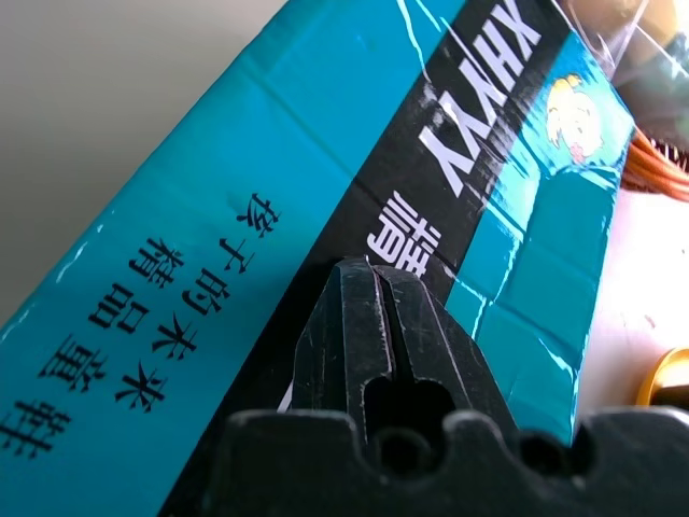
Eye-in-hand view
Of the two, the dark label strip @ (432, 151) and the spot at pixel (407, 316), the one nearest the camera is the spot at pixel (407, 316).
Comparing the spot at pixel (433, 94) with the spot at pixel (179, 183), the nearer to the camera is the spot at pixel (179, 183).
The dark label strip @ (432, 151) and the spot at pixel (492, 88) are 43 mm apart.
